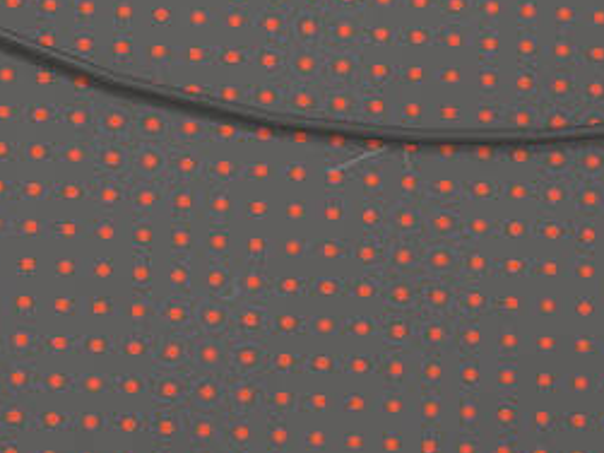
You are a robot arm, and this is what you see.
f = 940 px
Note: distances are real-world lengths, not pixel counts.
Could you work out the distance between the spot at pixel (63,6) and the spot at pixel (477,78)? ~110 millimetres.
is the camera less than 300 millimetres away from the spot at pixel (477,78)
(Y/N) Y.
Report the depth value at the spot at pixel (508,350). ~253 millimetres.
